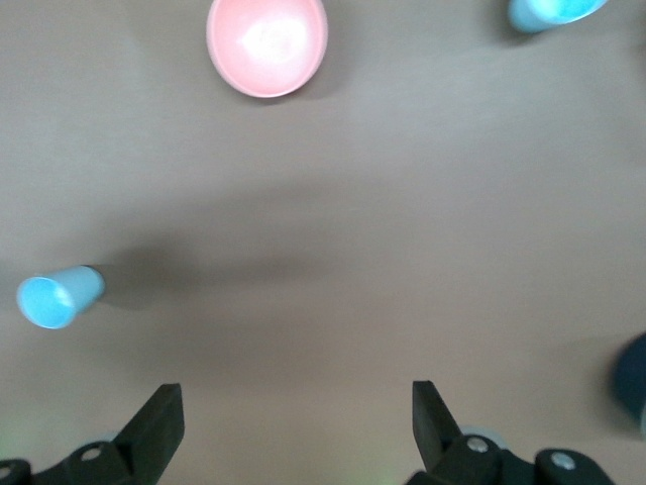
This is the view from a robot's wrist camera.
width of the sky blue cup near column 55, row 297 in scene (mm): 76
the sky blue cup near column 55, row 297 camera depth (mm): 582
